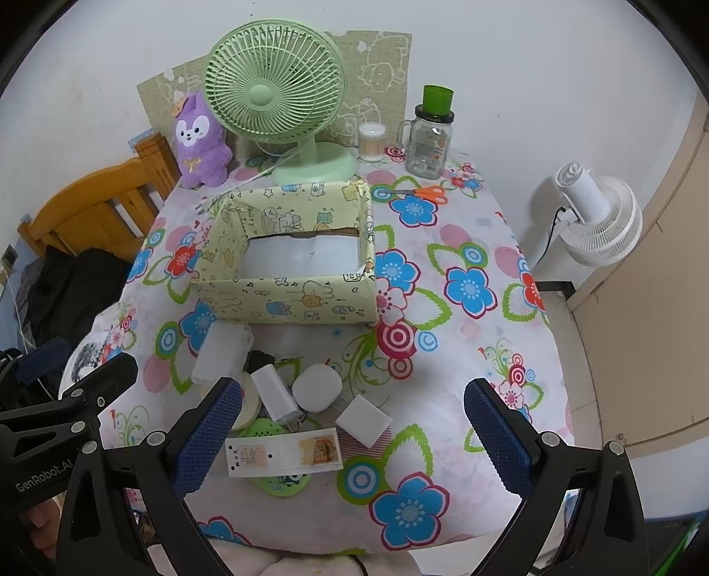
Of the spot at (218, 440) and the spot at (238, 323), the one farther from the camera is the spot at (238, 323).
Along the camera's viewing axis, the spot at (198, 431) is 7 centimetres out.
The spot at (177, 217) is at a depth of 46 centimetres.
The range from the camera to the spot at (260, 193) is 33 centimetres.
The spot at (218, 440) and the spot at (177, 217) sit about 54 centimetres from each other.
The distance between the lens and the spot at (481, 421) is 9 centimetres.
